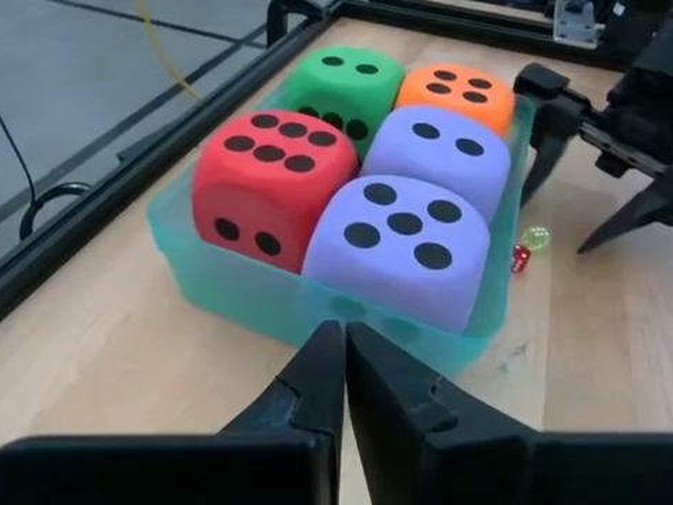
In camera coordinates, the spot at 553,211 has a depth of 373 mm.
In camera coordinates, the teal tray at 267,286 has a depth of 216 mm.
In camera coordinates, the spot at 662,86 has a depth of 313 mm.
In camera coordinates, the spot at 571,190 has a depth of 396 mm.
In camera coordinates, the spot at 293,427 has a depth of 59 mm.
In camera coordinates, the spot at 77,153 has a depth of 1719 mm.
